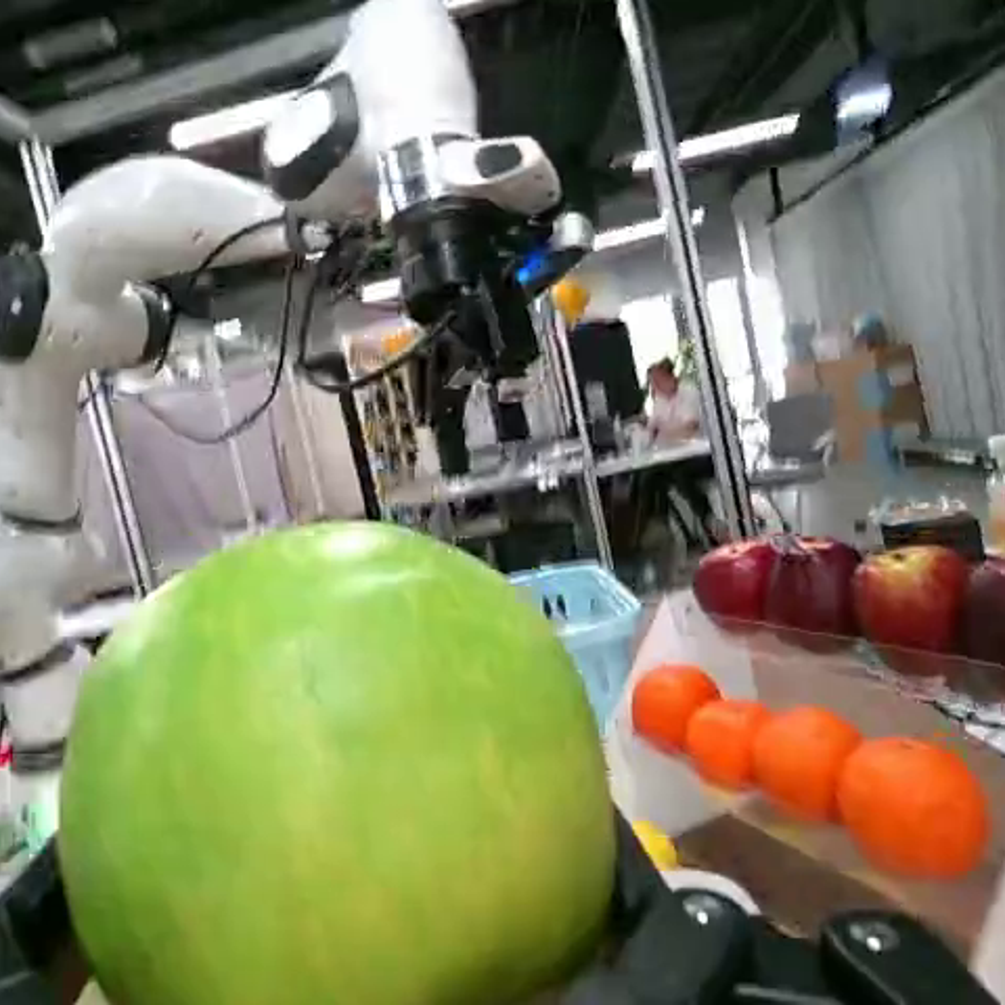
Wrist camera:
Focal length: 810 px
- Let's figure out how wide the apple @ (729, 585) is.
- around 6.0 cm
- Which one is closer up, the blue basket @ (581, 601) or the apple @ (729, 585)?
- the apple
